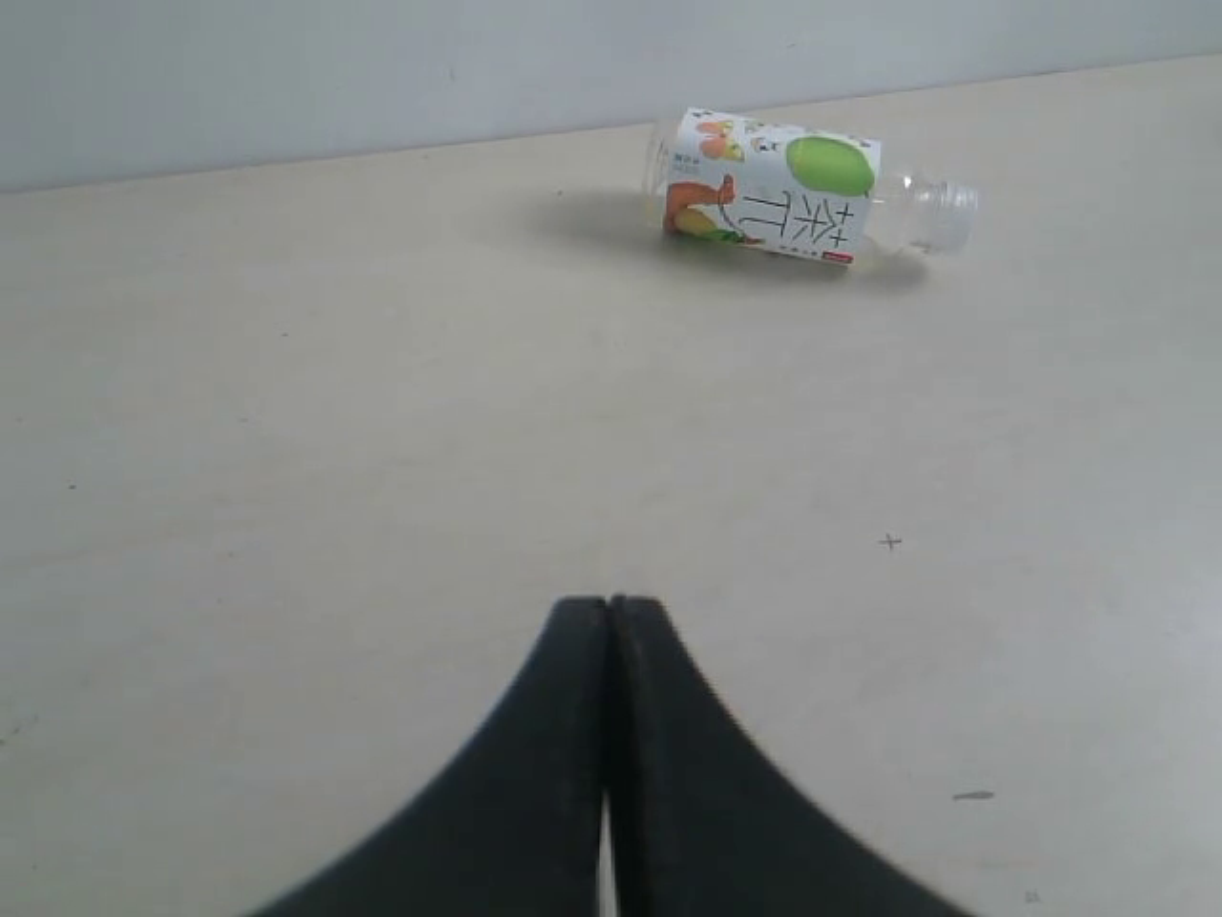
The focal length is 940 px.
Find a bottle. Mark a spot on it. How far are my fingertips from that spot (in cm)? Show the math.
Where the fingertips would meet: pixel (620, 666), depth ≈ 12.0 cm
Bottle: pixel (787, 190), depth ≈ 50.2 cm
Ahead = object depth − fingertip depth = 50.2 − 12.0 = 38.2 cm
Right of the fingertips ≈ 9.4 cm
Down from the fingertips ≈ -15.2 cm
Total distance = √(ahead² + right² + down²) = √(38.2² + 9.4² + (-15.2)²) = 42.2 cm
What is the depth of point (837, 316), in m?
0.500
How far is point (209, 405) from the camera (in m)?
0.416
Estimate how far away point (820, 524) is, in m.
0.388
